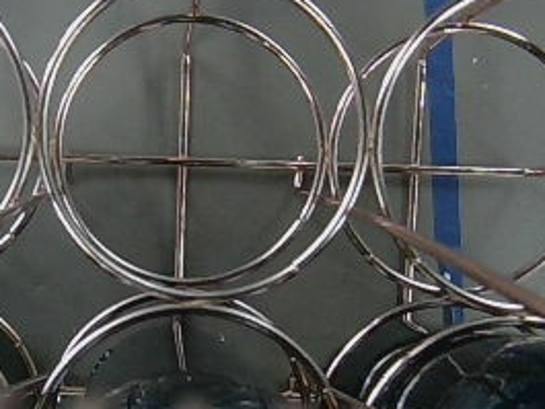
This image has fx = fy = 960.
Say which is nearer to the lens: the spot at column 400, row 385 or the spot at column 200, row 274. the spot at column 400, row 385
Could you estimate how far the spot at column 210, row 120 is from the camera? 36.3 centimetres
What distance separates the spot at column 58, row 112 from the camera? 34.7 centimetres
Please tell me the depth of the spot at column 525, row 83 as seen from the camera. 37.9 centimetres
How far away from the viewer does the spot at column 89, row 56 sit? 35.0 centimetres
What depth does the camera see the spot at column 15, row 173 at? 34.7 centimetres
